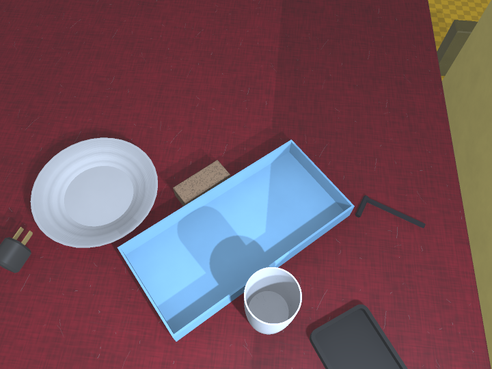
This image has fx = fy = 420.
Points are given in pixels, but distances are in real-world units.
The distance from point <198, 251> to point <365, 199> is 22.7 cm.
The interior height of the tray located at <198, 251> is 2.5 cm.
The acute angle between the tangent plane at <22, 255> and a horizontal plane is 90°.
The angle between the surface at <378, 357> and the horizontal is 0°.
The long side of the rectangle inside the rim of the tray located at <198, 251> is 25.7 cm.
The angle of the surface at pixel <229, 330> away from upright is 90°.
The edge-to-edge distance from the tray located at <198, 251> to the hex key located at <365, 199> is 0.7 cm.
